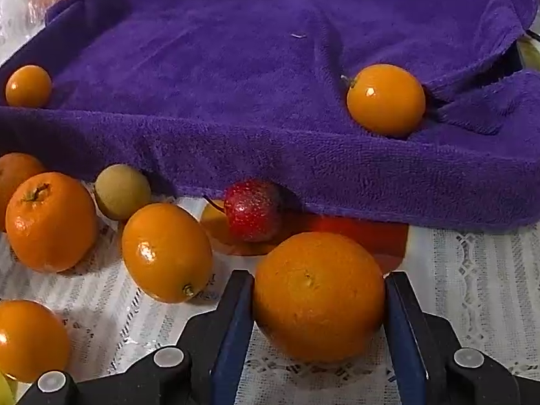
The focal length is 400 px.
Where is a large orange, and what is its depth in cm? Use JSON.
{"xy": [317, 295], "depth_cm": 10.2}
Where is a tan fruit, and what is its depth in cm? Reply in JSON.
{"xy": [124, 191], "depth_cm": 15.0}
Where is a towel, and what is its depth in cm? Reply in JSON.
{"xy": [279, 50], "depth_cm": 23.4}
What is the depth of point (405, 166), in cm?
12.8
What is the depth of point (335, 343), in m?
0.101
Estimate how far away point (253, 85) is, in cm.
21.3
